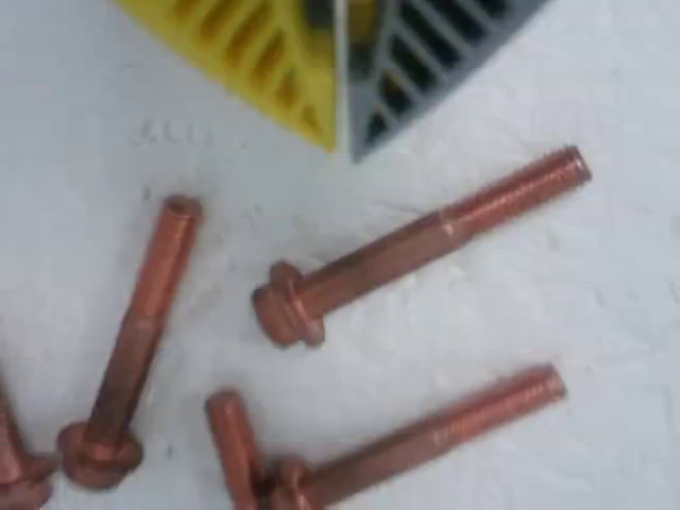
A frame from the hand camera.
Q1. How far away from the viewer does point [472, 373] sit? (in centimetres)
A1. 15.7

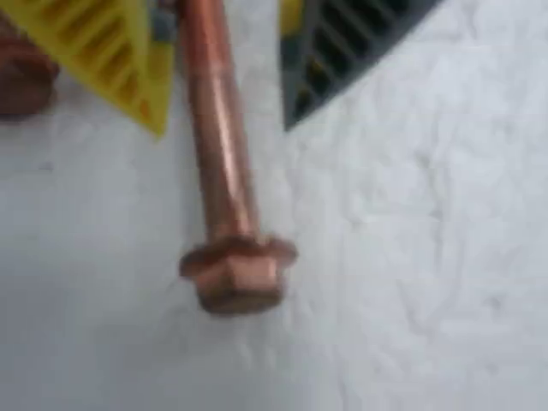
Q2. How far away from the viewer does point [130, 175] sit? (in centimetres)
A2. 14.9

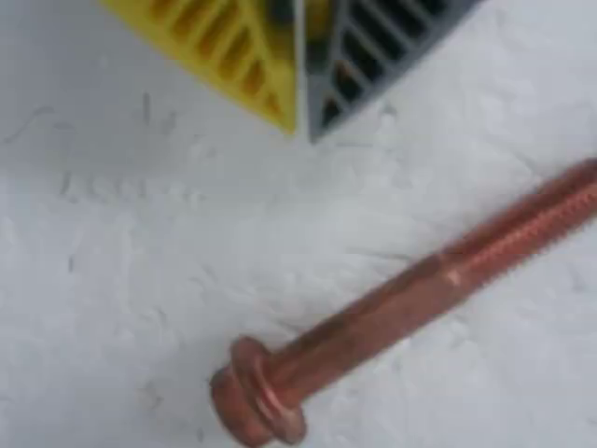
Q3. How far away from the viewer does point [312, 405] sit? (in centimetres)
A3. 14.1

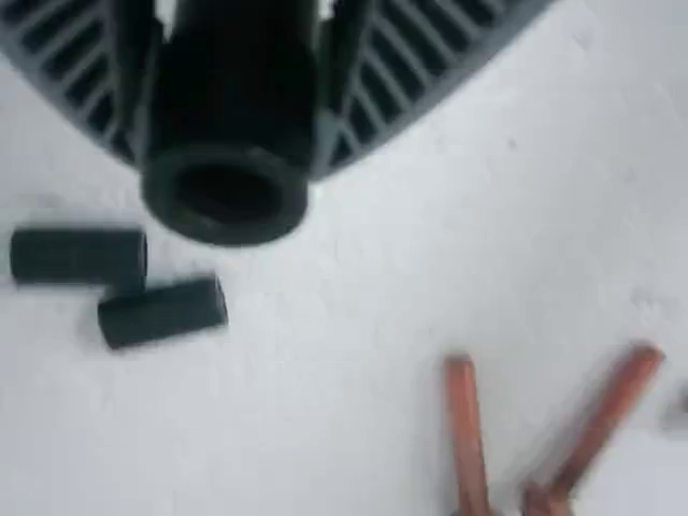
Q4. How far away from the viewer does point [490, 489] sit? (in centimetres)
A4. 22.3

